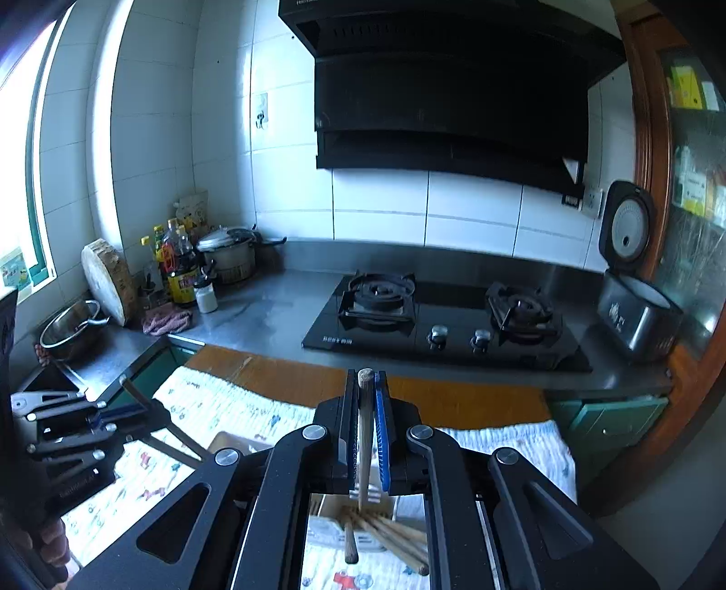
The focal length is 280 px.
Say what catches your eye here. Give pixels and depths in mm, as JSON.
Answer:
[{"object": "holder", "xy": [327, 522], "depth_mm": 184}, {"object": "single chopstick", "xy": [364, 436], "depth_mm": 108}]

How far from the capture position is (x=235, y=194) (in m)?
0.989

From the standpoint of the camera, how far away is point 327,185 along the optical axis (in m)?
0.913

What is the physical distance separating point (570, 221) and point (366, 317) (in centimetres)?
81.0

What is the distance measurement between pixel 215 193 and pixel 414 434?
1.240 meters

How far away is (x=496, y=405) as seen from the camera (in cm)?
46.1

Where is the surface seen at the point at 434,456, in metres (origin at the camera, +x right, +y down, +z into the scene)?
(0.020, 0.040, 0.067)

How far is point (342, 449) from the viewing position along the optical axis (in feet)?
0.240

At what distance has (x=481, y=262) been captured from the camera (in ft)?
2.956

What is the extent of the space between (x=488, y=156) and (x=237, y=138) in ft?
3.002

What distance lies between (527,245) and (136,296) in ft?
4.358

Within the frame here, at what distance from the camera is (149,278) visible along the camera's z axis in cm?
71.5

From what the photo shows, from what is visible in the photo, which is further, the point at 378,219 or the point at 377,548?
the point at 378,219

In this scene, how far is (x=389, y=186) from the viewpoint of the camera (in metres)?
0.873

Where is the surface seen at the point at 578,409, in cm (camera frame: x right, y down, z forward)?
(52.5, 24.3, 49.6)

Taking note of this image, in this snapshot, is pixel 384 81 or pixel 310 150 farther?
pixel 310 150

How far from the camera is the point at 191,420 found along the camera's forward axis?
41.3cm

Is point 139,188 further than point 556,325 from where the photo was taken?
Yes
